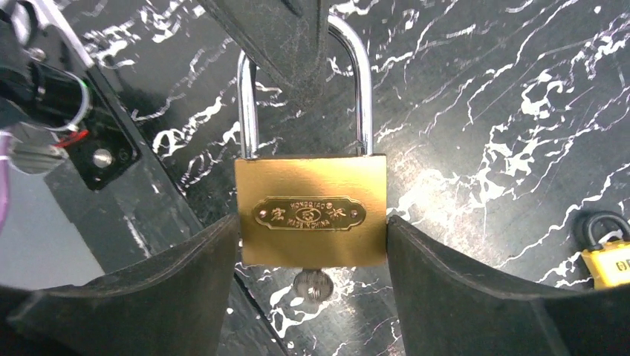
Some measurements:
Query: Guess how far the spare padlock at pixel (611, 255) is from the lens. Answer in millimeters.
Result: around 250 mm
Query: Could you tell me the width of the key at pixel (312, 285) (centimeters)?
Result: around 1.9 cm
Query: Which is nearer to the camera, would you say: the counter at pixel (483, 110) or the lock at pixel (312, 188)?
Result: the lock
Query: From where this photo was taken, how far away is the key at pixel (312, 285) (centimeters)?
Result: around 14.9 cm
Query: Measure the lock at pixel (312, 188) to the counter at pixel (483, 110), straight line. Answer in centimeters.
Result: around 22.8 cm
